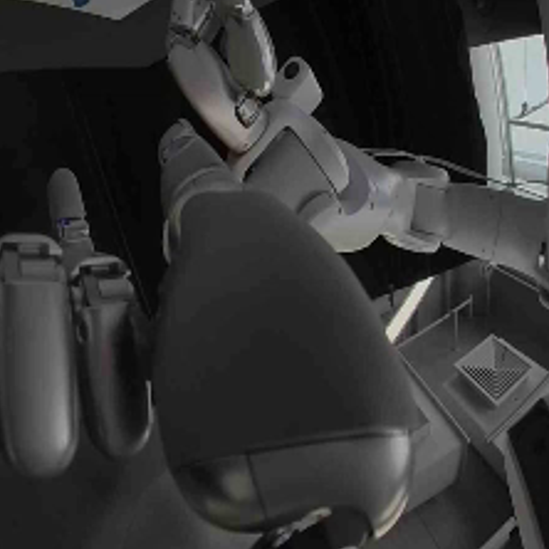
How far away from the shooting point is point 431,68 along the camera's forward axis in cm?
147.2

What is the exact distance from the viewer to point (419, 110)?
1.548 m

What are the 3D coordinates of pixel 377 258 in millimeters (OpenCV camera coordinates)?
(472, -50, 1539)

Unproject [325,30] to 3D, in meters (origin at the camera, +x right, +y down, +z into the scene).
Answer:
(0.264, -0.794, 1.274)

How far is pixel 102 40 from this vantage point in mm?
407

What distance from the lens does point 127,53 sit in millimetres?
541

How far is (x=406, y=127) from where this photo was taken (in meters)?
1.569

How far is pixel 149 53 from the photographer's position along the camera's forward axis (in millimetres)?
635

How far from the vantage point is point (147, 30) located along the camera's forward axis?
473 mm

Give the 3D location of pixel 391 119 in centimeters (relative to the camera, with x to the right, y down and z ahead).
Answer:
(59.1, -55.7, 153.0)

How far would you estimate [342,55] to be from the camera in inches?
52.59

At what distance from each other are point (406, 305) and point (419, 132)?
0.749 meters

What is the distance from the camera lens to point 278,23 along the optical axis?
1.155m
